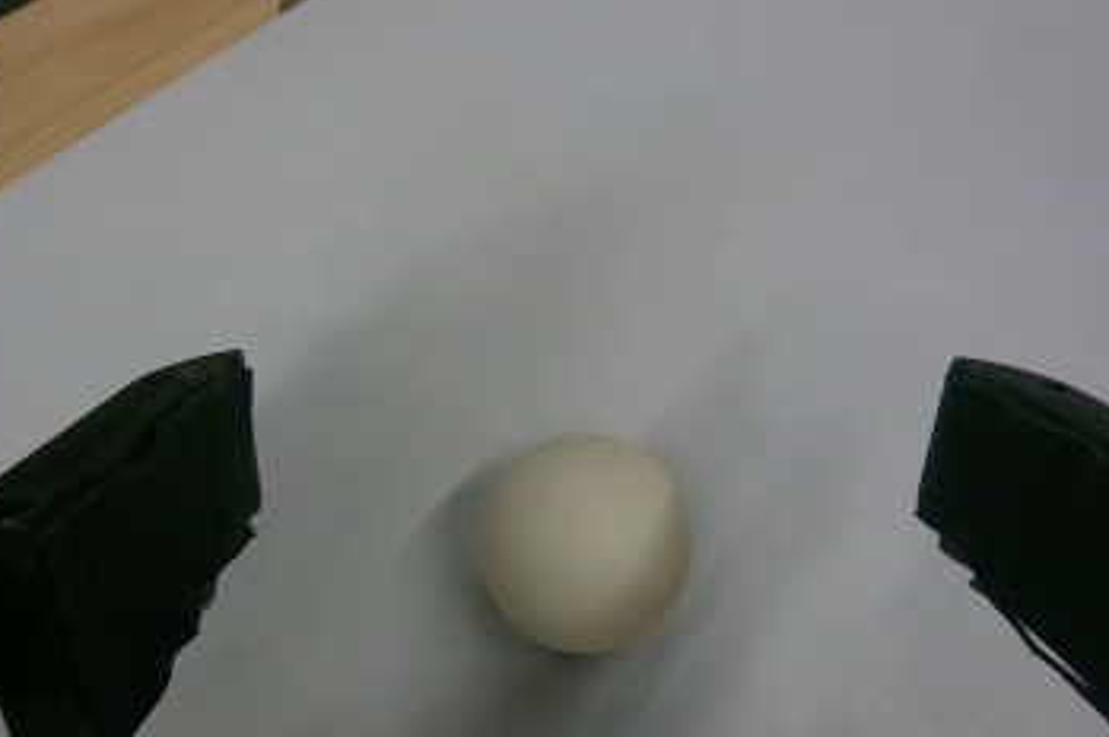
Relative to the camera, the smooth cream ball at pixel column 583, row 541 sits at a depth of 4 in.
